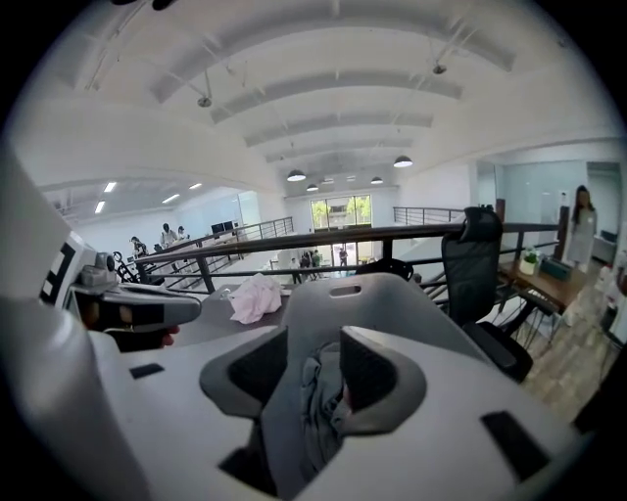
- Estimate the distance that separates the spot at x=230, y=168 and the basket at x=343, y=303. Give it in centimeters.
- 418 centimetres.
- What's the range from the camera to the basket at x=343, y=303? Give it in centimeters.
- 36 centimetres.
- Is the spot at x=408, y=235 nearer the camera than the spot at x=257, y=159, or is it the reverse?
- The spot at x=408, y=235.
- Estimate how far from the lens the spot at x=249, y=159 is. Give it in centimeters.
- 382 centimetres.
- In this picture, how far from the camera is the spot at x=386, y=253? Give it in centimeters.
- 83 centimetres.
